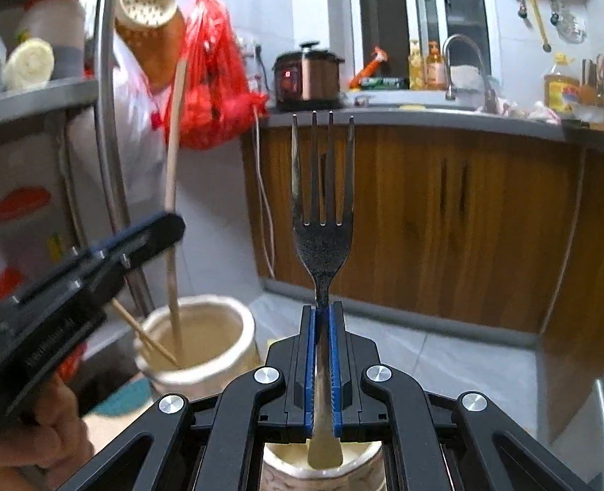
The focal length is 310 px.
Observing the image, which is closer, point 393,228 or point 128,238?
point 128,238

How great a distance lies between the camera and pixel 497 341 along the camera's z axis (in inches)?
37.04

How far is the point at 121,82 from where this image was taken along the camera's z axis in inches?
19.01

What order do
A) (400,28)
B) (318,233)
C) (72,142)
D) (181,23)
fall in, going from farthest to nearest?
(400,28) → (181,23) → (72,142) → (318,233)

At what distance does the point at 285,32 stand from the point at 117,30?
91.7 cm

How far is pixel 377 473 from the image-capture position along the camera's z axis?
0.14 m

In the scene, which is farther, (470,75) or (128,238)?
(470,75)

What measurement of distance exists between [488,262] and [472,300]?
0.16m

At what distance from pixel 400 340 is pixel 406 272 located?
0.27m

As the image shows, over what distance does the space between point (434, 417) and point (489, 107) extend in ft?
4.33

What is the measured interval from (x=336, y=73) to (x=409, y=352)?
112.5cm

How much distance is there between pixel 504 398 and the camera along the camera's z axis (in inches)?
29.17

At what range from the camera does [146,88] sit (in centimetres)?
66.2

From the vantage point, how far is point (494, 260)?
0.85 meters

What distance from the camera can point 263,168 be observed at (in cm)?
118.6

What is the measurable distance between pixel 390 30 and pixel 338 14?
29.6 cm

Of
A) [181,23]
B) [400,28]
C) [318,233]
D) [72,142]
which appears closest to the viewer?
[318,233]

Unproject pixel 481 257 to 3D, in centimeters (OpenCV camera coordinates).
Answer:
(57.3, 4.1, 87.1)

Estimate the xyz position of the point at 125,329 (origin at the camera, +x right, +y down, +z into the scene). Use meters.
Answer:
(-0.335, 0.158, 0.501)

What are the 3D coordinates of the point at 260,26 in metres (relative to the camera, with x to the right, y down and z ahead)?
(-0.203, -0.981, 1.126)

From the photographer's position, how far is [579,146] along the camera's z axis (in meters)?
0.57

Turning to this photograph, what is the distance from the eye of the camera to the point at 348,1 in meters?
1.33

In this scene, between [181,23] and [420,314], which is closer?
[181,23]
